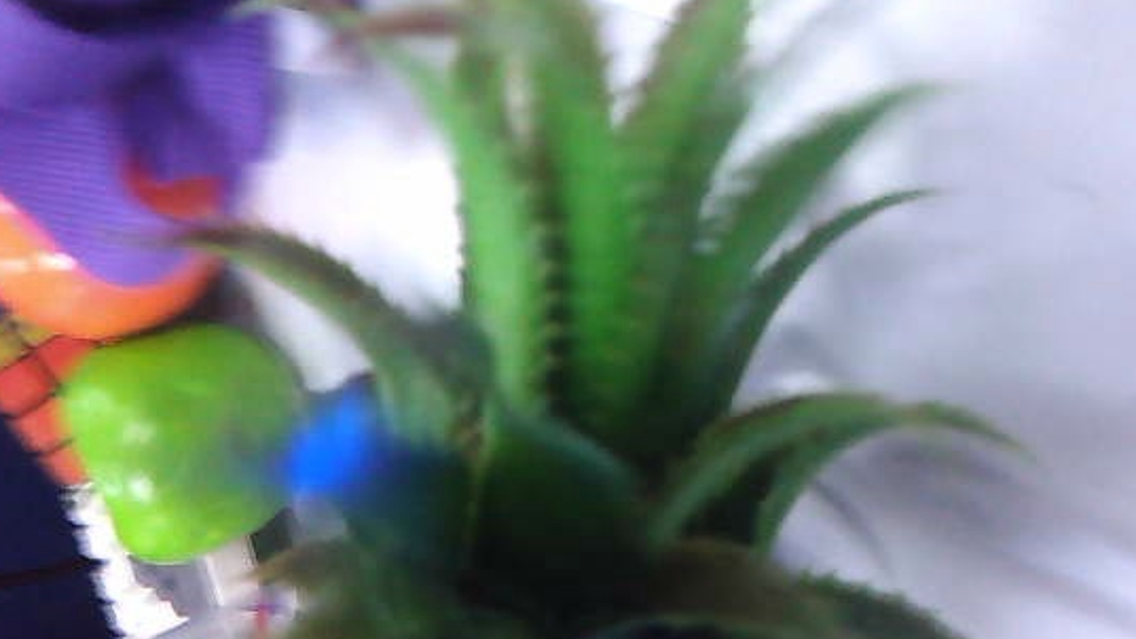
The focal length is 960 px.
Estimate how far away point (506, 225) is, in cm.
8.5
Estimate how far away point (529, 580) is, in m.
0.085
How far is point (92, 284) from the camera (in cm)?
29.8
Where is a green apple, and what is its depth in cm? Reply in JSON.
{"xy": [172, 441], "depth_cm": 30.4}
